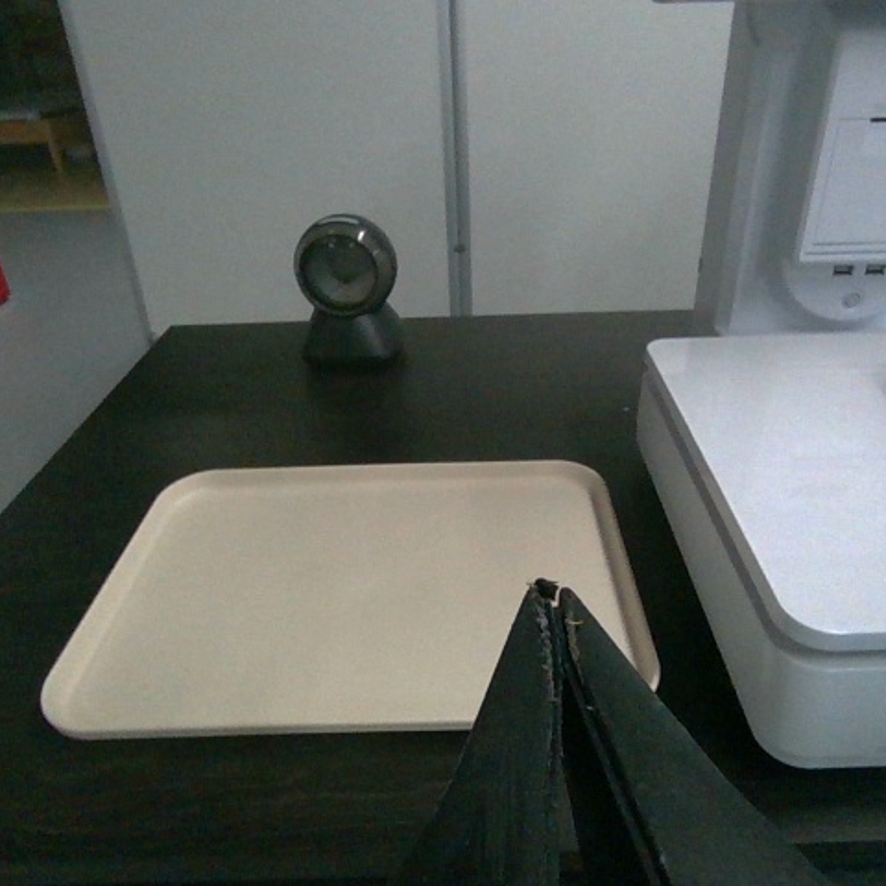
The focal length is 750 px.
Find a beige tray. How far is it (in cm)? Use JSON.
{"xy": [288, 598], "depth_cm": 43.2}
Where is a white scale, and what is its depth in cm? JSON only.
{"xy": [872, 663], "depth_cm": 28.9}
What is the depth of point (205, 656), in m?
0.395
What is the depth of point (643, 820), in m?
0.063
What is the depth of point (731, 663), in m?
0.341
